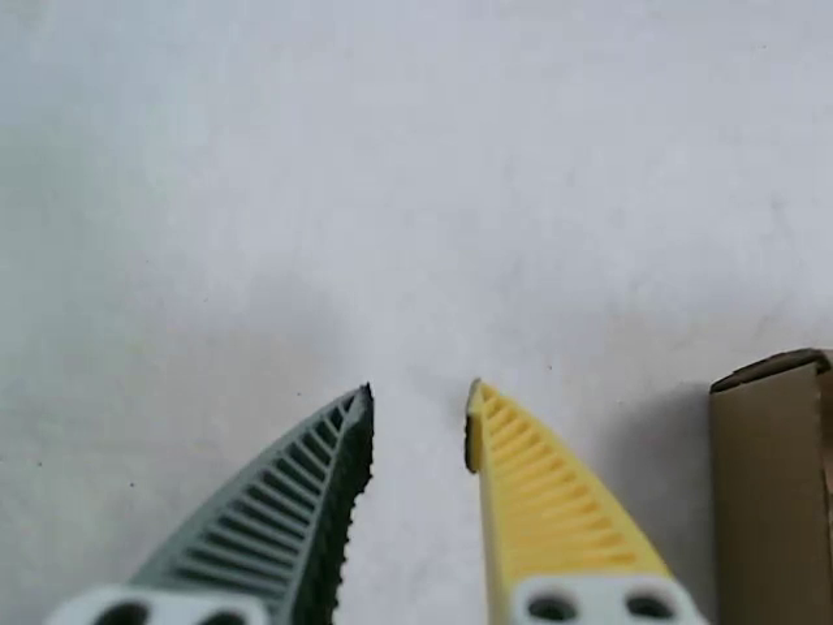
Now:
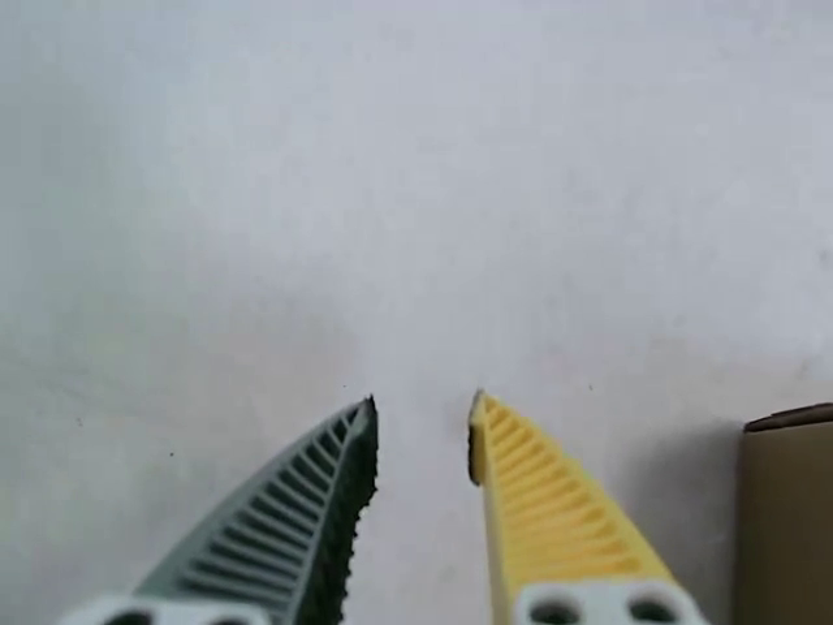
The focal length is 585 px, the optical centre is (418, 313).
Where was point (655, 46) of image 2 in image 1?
[581, 27]
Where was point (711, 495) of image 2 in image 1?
[685, 461]
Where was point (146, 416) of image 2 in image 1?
[107, 448]
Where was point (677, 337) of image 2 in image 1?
[633, 308]
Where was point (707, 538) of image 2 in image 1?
[686, 505]
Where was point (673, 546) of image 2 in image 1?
[652, 517]
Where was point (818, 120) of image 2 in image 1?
[752, 79]
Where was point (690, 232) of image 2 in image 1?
[635, 203]
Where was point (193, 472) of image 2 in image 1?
[158, 498]
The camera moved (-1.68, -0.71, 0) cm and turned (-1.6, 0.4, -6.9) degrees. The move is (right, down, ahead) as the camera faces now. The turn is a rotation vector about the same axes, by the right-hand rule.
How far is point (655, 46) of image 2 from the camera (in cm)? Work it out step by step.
Same point in image 1: (581, 27)
Lens distortion: small
Corrected for the turn = (581, 27) rotated by (1.6, -0.4, 6.9) degrees = (613, 29)
Shift in x = 613 - 655 = -42 px
Pixels from centre = 613 - 418 = 195 px
Depth = (focal length × move right - pixels from centre × move ahead) / shift = (585 × (-1.68) - 195 × 0) / (-42) = (-982.8 - 0) / (-42) = -982.8 / (-42) = 23.4 cm
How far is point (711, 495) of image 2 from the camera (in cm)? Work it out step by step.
Same point in image 1: (685, 461)
Lens distortion: small
Corrected for the turn = (685, 461) rotated by (1.6, -0.4, 6.9) degrees = (660, 474)
Shift in x = 660 - 711 = -51 px
Pixels from centre = 660 - 418 = 242 px
Depth = (focal length × move right - pixels from centre × move ahead) / shift = (585 × (-1.68) - 242 × 0) / (-51) = (-982.8 - 0) / (-51) = -982.8 / (-51) = 19.3 cm
